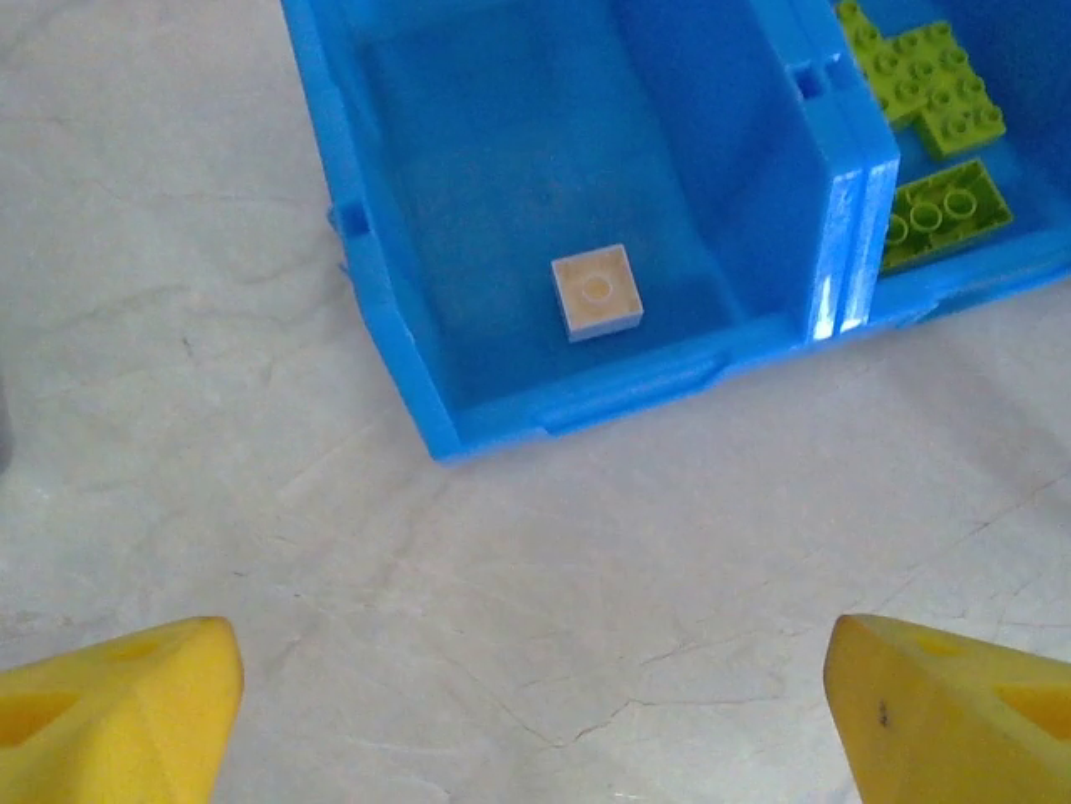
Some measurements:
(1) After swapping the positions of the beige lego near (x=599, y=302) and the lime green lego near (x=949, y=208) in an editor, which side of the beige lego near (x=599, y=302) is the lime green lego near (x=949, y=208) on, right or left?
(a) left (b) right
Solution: (a)
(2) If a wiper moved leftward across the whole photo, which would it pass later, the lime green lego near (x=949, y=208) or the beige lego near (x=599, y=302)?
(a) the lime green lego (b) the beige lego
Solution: (b)
